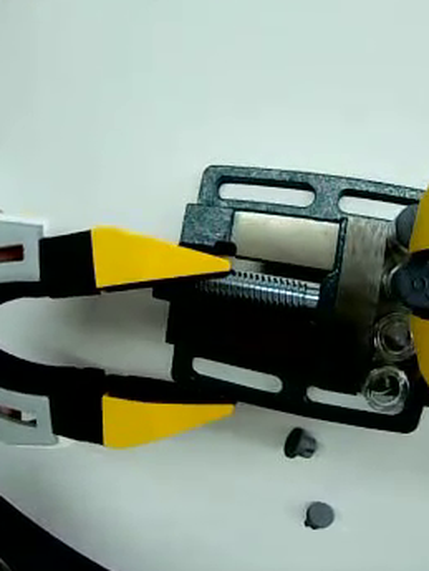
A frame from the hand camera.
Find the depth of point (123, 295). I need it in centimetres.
The depth is 23.6 cm.
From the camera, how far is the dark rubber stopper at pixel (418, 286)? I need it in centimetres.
11.2 cm.
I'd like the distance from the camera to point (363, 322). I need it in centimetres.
Approximately 13.9 cm.
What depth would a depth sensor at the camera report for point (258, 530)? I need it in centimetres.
Roughly 20.1 cm.
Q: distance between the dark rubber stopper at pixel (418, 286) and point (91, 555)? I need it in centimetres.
Roughly 37.5 cm in a straight line.
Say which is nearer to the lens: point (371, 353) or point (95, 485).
It looks like point (371, 353) is nearer.
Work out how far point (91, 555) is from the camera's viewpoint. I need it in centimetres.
Roughly 26.5 cm from the viewpoint.
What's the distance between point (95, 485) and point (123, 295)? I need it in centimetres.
Roughly 16.9 cm.
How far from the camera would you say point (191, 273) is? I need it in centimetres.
Close to 11.8 cm.
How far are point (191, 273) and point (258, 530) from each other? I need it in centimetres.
It's about 19.7 cm.
